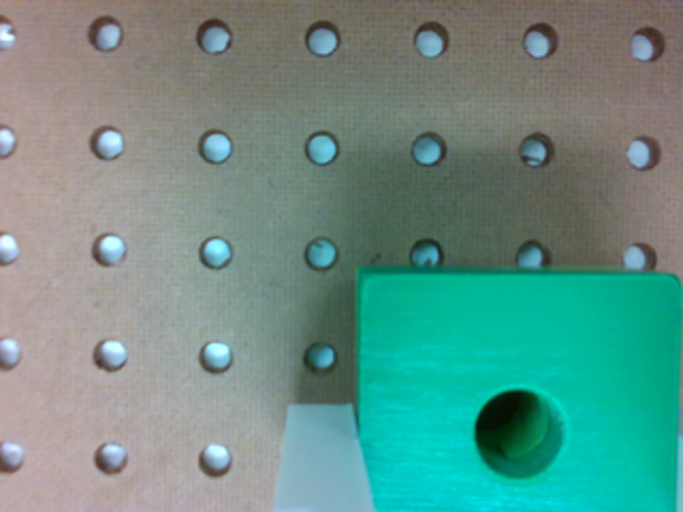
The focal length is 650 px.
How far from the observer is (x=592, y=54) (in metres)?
0.154

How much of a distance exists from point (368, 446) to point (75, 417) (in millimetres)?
76

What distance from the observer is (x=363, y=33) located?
0.153m

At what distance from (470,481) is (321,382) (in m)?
0.046

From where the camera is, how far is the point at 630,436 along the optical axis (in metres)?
0.126

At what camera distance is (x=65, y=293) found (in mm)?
157

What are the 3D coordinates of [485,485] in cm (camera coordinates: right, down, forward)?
(2.7, 4.4, 12.6)

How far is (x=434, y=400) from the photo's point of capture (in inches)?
4.95

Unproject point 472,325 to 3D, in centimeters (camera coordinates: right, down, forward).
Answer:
(2.5, 1.3, 12.5)

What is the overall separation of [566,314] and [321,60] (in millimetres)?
79

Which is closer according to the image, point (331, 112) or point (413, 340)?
point (413, 340)

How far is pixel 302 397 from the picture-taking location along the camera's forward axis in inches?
6.27

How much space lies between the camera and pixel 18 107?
6.08 inches

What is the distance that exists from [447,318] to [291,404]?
0.053m

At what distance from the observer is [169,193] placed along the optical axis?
0.155m

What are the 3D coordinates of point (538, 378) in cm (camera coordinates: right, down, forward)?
(3.7, 2.4, 12.5)

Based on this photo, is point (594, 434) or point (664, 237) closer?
point (594, 434)

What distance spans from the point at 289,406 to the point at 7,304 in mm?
72

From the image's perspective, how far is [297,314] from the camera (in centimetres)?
15.7

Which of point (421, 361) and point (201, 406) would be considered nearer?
point (421, 361)
